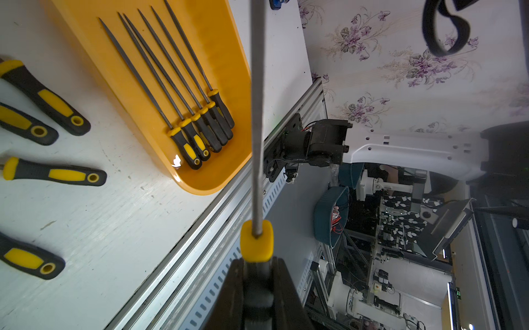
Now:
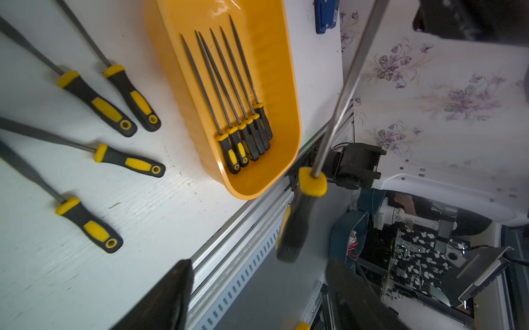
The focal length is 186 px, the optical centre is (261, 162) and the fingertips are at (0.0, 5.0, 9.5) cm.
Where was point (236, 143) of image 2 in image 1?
[192, 135]
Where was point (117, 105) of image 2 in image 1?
[23, 109]
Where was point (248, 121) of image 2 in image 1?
[202, 111]
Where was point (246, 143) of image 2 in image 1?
[204, 135]
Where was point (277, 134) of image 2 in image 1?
[238, 121]
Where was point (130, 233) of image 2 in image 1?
[75, 252]
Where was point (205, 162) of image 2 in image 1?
[156, 162]
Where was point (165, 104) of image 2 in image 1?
[94, 103]
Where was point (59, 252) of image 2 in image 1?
out of view
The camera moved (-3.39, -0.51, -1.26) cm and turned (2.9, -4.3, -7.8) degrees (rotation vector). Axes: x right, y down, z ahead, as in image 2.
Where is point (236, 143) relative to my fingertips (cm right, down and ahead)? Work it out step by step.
Match in image 1: (192, 135)
Lens distortion: small
With the camera's turn undone = (192, 135) rotated by (-2.9, 4.3, 7.8) degrees = (211, 137)
Shift in x = 211 - 236 = -25 px
Pixels from centre = 211 - 261 = -50 px
Depth = (focal length * move right - pixels from centre * move ahead) / shift = (186 * (-3.39) - (-50) * (-1.26)) / (-25) = (-630.54 - 63) / (-25) = -693.54 / (-25) = 27.7 cm
Right of the camera = (x - centre x) * depth / focal length = (236 - 261) * 27.7 / 186 = -3.7 cm
Down from the camera = (y - centre y) * depth / focal length = (143 - 162) * 27.7 / 186 = -2.8 cm
From the fingertips = (right, down, depth) - fingertips = (-3.7, -2.8, 27.7) - (0.0, 5.0, 9.5) = (-3.7, -7.8, 18.2) cm
If I closed now, would that point be between the fingertips? no
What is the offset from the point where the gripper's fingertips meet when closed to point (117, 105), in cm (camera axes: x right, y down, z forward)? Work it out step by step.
Match in image 1: (23, 109)
Lens distortion: small
With the camera's turn undone = (23, 109) rotated by (-2.9, 4.3, 7.8) degrees = (67, 95)
Shift in x = 67 - 117 = -50 px
Pixels from centre = 67 - 261 = -194 px
Depth = (focal length * move right - pixels from centre * move ahead) / shift = (186 * (-3.39) - (-194) * (-1.26)) / (-50) = (-630.54 - 244.44) / (-50) = -874.98 / (-50) = 17.5 cm
Right of the camera ~ -13.6 cm
Down from the camera ~ -5.1 cm
From the fingertips = (right, down, depth) - fingertips = (-13.6, -5.1, 17.5) - (0.0, 5.0, 9.5) = (-13.6, -10.1, 8.0) cm
If I closed now, would that point be between the fingertips? no
